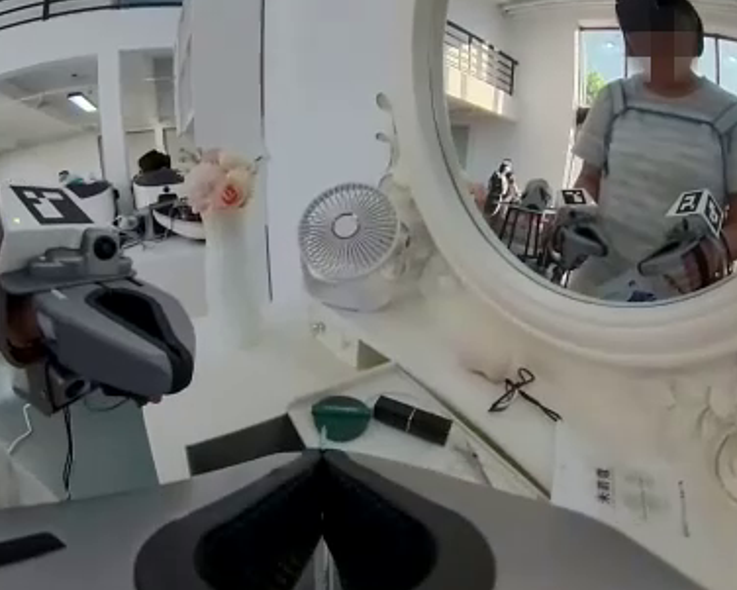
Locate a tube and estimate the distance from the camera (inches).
(410, 422), 10.2 inches
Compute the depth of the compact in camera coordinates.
10.2 inches.
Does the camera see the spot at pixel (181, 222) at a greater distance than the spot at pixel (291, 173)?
Yes.
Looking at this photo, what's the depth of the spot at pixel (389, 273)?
17.4 inches.
